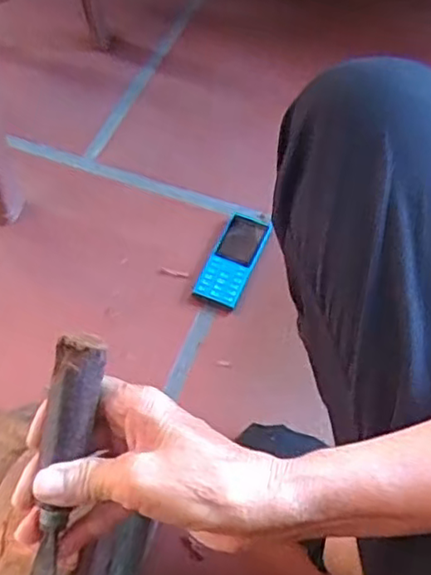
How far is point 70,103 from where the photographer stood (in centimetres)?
96.9

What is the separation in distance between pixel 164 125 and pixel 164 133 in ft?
0.042

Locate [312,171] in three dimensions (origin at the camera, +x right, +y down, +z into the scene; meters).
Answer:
(0.053, -0.063, 0.349)

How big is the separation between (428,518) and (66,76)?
83.6 centimetres

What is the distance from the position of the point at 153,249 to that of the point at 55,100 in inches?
14.04

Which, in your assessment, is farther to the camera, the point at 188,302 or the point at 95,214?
the point at 95,214

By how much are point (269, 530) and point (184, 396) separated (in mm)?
353

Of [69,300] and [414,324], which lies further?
[69,300]

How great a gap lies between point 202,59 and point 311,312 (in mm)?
687

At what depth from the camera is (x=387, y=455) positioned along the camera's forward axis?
0.323 meters

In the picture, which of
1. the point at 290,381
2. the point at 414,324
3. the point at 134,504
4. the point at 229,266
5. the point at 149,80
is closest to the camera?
the point at 134,504

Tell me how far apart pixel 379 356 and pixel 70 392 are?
16.7 cm

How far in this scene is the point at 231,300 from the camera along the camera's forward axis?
2.353ft

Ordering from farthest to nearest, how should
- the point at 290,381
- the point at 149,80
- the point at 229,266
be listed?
the point at 149,80 > the point at 229,266 > the point at 290,381

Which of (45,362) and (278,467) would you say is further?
(45,362)

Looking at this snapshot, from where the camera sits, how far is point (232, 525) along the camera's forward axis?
31.4 cm

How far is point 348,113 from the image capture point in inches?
13.62

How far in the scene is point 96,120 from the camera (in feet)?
3.189

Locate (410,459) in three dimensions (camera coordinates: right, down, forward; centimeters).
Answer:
(9.6, 8.4, 32.0)

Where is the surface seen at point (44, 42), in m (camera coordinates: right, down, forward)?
(-0.261, -0.373, 0.978)

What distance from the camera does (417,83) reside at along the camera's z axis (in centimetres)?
35.7

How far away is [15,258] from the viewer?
737mm

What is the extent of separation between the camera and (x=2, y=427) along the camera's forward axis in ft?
1.497
